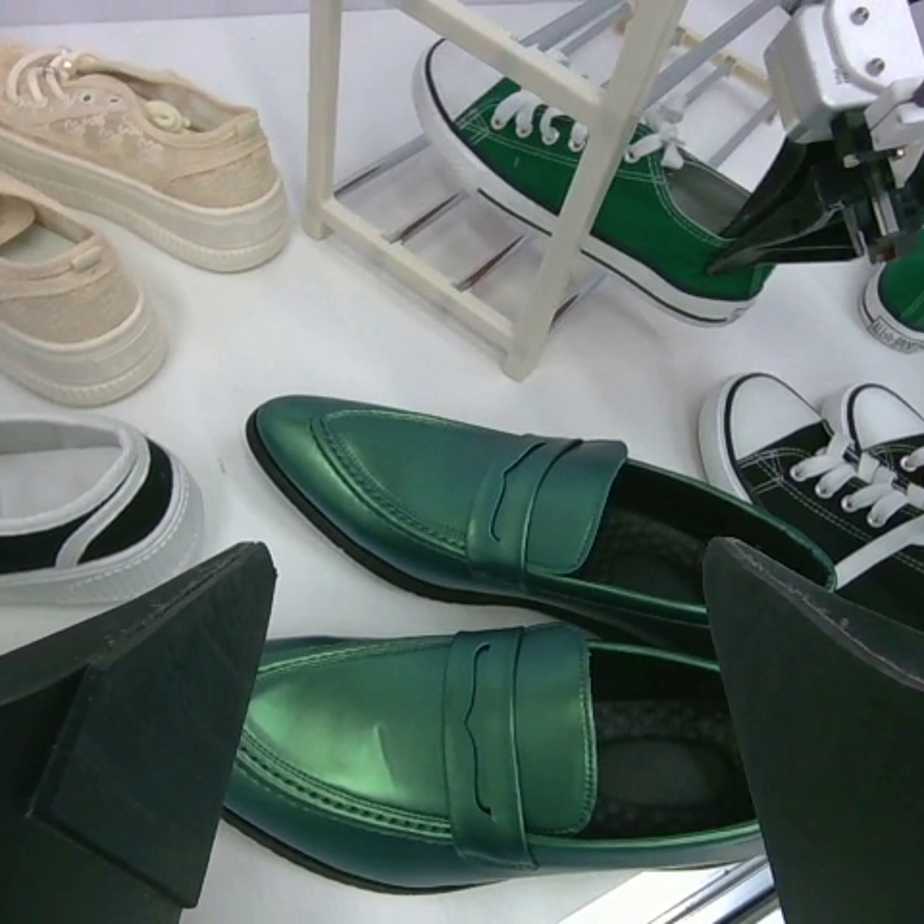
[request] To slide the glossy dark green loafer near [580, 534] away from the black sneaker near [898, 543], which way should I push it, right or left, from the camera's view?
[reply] Left
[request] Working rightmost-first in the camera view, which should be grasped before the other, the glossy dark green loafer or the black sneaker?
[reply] The black sneaker
